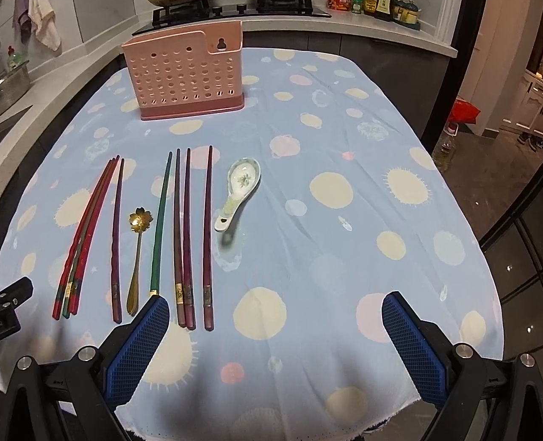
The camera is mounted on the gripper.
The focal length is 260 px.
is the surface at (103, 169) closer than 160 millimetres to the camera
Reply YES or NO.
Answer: NO
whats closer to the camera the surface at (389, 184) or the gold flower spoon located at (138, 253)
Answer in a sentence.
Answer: Out of the surface at (389, 184) and the gold flower spoon located at (138, 253), closest to the camera is the gold flower spoon located at (138, 253).
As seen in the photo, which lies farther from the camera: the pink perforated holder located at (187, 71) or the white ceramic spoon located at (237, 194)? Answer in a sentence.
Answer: When the pink perforated holder located at (187, 71) and the white ceramic spoon located at (237, 194) are compared by camera distance, the farther is the pink perforated holder.
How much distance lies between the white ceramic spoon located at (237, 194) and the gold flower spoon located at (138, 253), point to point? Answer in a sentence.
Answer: The straight-line distance between the white ceramic spoon located at (237, 194) and the gold flower spoon located at (138, 253) is 125 millimetres.
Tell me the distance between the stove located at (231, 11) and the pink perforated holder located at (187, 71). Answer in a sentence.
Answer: The vector from the stove located at (231, 11) to the pink perforated holder located at (187, 71) has a length of 742 millimetres.
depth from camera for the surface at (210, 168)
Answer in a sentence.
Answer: Seen from the camera, the surface at (210, 168) lies at a depth of 314 millimetres.
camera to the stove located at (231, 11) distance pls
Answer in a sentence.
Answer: Measured from the camera, the stove located at (231, 11) is 779 millimetres away.
